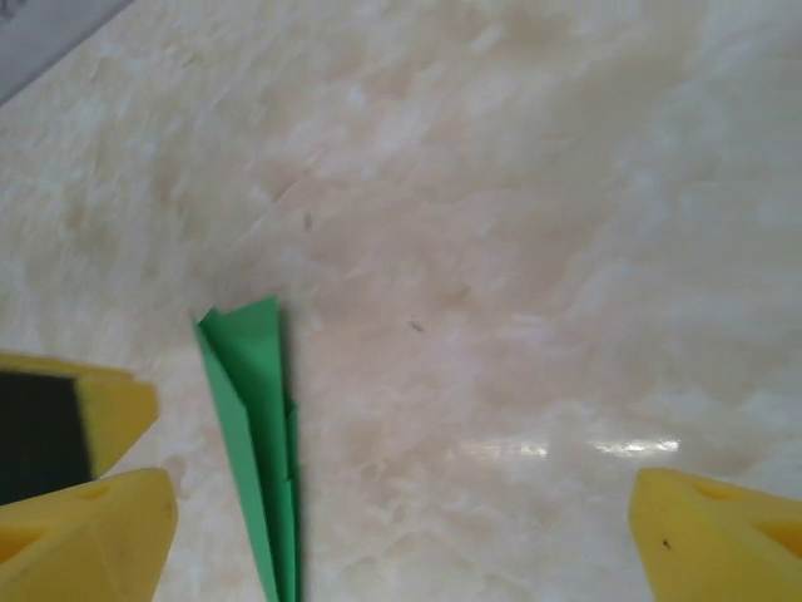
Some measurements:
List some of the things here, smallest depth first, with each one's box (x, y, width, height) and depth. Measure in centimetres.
1. yellow and black object: [0, 354, 158, 150]; 14.2 cm
2. green folded paper: [195, 298, 106, 304]; 28.2 cm

